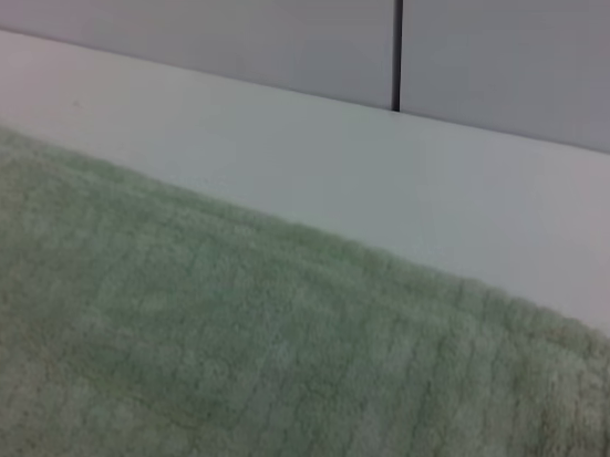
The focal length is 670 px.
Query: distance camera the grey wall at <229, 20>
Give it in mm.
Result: 284
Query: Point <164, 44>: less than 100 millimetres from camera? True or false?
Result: false
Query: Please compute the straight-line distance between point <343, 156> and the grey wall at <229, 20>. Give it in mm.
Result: 78
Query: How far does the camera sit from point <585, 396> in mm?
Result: 190
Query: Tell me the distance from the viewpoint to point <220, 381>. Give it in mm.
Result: 203
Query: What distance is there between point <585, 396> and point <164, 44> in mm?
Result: 228
